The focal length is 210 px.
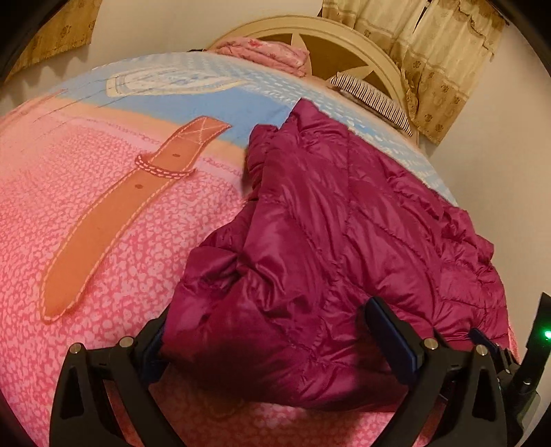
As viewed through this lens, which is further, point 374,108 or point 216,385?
point 374,108

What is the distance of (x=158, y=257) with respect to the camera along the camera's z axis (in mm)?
116

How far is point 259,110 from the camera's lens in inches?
12.79

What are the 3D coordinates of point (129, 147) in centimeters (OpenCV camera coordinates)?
(-14.8, -9.3, 16.2)

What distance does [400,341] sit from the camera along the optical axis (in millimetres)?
68

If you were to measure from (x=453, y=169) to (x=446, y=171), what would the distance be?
8.1cm

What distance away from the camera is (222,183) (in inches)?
6.98

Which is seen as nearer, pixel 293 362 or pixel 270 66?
pixel 293 362

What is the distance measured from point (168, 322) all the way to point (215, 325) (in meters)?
0.023

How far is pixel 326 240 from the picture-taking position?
11.5cm

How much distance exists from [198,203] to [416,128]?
1.887m

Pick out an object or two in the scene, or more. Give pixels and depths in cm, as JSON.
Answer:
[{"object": "bed cover", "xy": [103, 213], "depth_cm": 11.4}]

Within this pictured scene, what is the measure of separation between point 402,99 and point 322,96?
41.18 inches

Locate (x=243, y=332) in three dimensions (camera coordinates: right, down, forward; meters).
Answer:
(-0.013, 0.035, 0.075)

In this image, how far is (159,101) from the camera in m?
0.246

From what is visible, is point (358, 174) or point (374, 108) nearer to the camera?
point (358, 174)

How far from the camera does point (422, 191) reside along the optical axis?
0.204 meters

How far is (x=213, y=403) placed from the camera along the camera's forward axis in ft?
0.258
